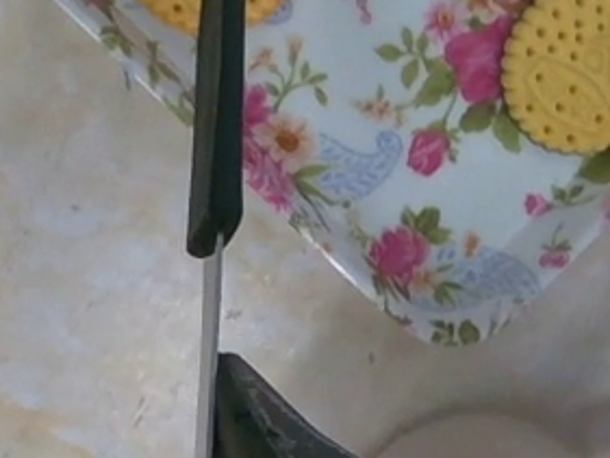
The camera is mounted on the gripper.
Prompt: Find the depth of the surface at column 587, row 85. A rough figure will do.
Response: Approximately 28 centimetres.

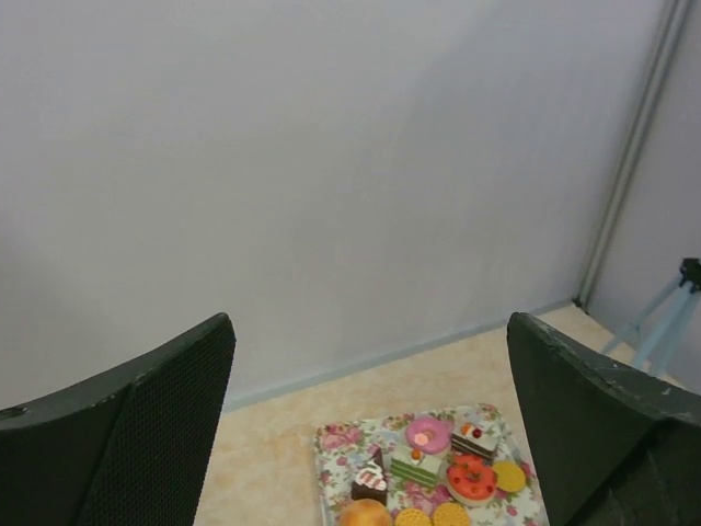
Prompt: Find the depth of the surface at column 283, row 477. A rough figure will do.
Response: Approximately 66 centimetres.

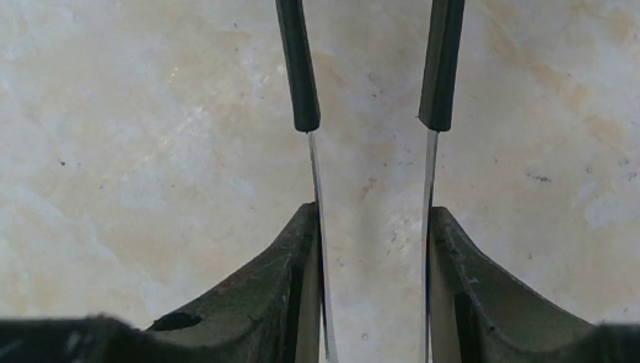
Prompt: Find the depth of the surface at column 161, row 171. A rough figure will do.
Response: Approximately 21 centimetres.

